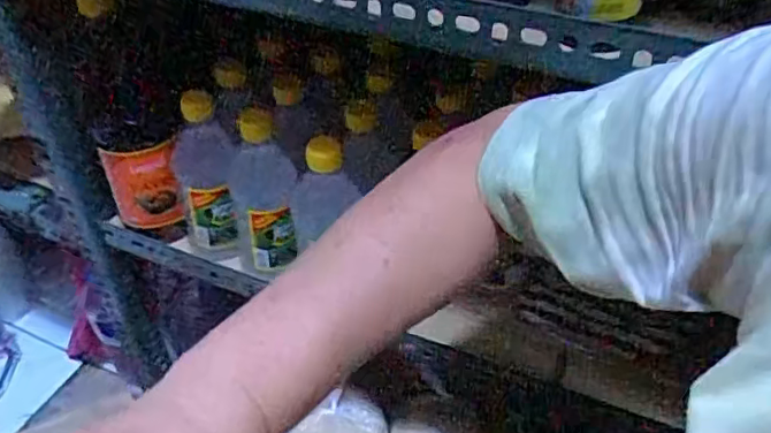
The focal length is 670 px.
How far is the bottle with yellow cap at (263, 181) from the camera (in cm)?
61.9
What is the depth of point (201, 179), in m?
0.61
